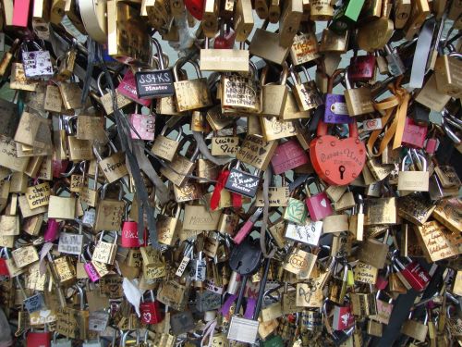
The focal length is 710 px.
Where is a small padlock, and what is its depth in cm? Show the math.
Position in the image: (154, 79)
Edges: (151, 98), (158, 42)
Span in pixels = sqrt((158 - 151)^2 + (98 - 42)^2) = 56 px
True span: about 6.4 cm
Depth = focal length * true span / span in pixels = 710 * 6.4 / 56 = 81.1 cm
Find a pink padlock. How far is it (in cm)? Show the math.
Position in the image: (317, 202)
Edges: (310, 178), (322, 218)
Span in pixels = sqrt((322 - 310)^2 + (218 - 178)^2) = 42 px
True span: about 5.3 cm
Depth = focal length * true span / span in pixels = 710 * 5.3 / 42 = 89.6 cm
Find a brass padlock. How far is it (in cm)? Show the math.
Position in the image: (190, 89)
Edges: (180, 59), (197, 108)
Span in pixels = sqrt((197 - 180)^2 + (108 - 59)^2) = 52 px
True span: about 5.9 cm
Depth = focal length * true span / span in pixels = 710 * 5.9 / 52 = 80.6 cm
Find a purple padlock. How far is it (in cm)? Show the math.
Position in the image: (335, 104)
Edges: (333, 73), (337, 123)
Span in pixels = sqrt((337 - 333)^2 + (123 - 73)^2) = 50 px
True span: about 5.9 cm
Depth = focal length * true span / span in pixels = 710 * 5.9 / 50 = 83.8 cm
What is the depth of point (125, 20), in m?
0.765
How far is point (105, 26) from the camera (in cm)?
76.4
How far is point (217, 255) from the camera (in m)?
0.927
